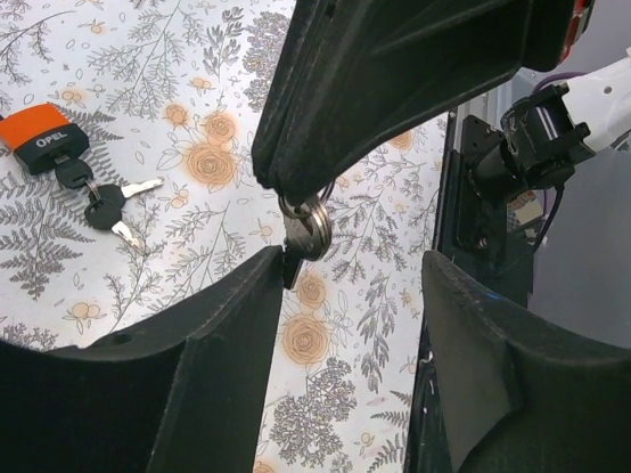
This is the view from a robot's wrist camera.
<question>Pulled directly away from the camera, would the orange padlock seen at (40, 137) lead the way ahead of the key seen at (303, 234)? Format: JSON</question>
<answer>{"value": "yes"}</answer>
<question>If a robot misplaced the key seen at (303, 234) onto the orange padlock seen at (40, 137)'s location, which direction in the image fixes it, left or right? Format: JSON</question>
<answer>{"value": "right"}</answer>
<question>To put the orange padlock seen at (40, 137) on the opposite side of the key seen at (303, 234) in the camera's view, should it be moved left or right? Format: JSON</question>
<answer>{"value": "right"}</answer>
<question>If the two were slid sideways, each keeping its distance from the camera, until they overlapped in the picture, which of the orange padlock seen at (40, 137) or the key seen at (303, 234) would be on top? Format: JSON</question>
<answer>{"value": "the key"}</answer>
